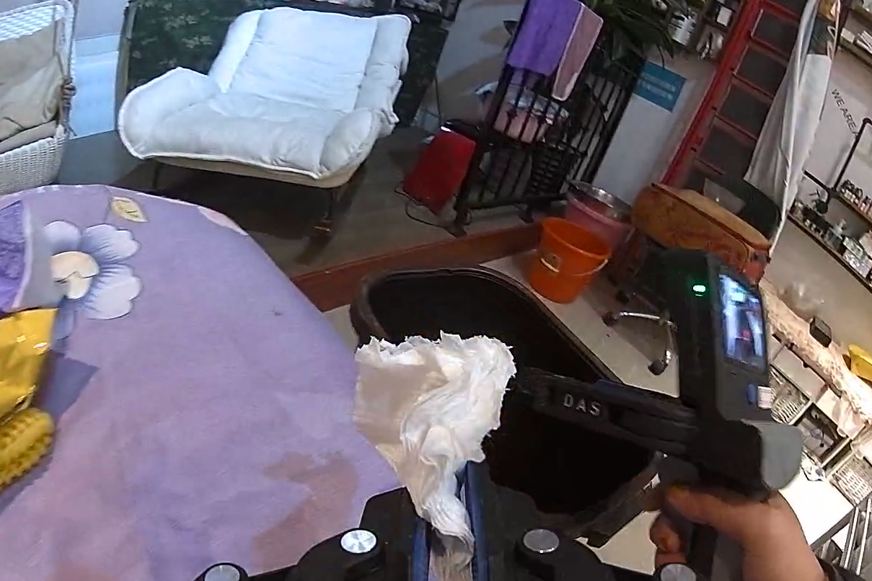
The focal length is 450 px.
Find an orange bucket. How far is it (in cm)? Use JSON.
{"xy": [570, 254], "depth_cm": 157.2}
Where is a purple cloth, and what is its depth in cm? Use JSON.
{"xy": [549, 13], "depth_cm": 108.4}
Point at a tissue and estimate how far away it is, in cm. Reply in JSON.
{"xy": [430, 400], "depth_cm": 10.1}
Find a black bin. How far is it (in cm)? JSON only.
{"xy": [582, 478], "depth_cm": 42.2}
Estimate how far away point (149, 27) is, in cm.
120.0
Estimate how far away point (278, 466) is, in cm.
18.9
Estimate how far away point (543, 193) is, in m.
1.909
